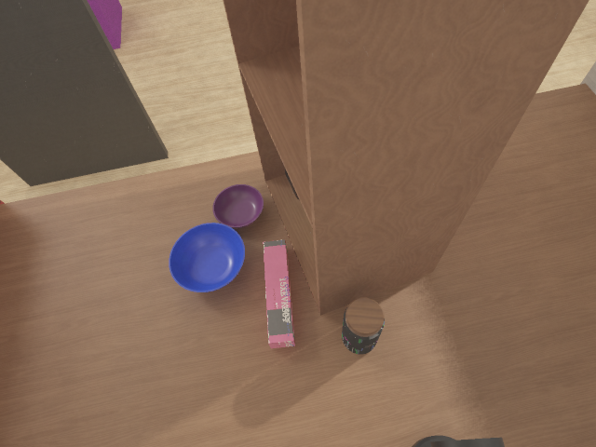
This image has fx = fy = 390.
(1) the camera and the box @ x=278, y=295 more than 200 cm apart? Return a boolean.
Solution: False
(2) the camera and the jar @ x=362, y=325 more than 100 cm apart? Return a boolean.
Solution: False
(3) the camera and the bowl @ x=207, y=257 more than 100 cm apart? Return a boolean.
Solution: False
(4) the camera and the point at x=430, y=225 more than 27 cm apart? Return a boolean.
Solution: True
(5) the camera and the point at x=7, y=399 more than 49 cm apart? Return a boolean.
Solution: True
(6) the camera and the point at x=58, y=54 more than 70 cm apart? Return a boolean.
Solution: True
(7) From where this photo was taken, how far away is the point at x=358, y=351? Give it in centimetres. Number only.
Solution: 66
